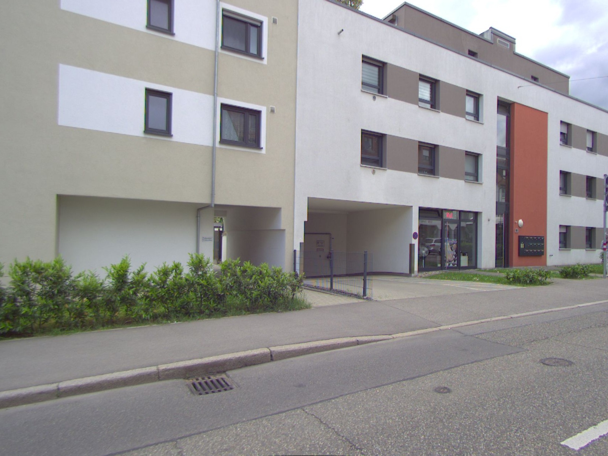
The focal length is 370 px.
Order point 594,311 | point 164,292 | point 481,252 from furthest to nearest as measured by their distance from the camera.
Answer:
1. point 481,252
2. point 594,311
3. point 164,292

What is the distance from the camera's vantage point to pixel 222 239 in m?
21.9

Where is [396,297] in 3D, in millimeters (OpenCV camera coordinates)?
(2147, 1547, 8651)

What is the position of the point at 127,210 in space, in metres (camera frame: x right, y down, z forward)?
(-5.38, -0.50, 11.52)

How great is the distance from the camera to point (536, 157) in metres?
20.4

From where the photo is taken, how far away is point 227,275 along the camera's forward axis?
7044mm

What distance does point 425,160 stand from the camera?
18.0 metres

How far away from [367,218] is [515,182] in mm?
8217

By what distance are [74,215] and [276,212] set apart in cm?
599

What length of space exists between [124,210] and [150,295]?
6152 millimetres

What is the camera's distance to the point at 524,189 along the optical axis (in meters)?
19.8

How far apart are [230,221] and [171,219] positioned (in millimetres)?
6237

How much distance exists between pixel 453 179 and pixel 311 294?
10.6 m

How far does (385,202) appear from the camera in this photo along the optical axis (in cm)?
1550

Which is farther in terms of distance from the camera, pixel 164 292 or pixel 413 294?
pixel 413 294

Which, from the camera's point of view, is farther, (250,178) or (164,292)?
(250,178)

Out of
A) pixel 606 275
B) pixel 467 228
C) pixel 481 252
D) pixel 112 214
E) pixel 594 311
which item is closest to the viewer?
pixel 594 311

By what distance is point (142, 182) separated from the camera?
10542 millimetres

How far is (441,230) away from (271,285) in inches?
605

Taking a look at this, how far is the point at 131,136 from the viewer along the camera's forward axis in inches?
410

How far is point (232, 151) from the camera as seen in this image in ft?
38.7

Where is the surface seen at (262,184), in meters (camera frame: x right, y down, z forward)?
(-1.35, -1.36, 12.34)

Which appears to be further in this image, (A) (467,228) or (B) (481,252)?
(A) (467,228)
